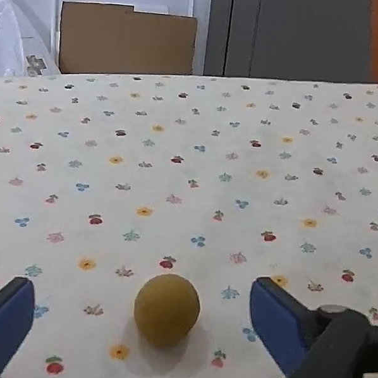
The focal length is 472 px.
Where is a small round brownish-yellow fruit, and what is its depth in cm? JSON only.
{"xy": [167, 309], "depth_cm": 17.3}
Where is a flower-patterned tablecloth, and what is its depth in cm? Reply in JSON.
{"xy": [213, 157], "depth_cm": 29.1}
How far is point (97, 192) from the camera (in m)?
0.259
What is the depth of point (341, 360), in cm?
7.6
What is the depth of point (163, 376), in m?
0.168
